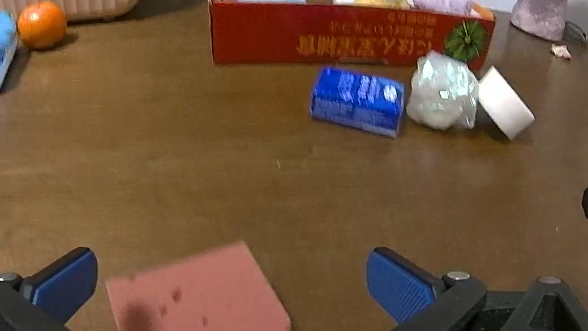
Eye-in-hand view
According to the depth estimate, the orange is 46 cm from the camera.
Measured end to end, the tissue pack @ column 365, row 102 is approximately 7 cm.
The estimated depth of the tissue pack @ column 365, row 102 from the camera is 33 cm.
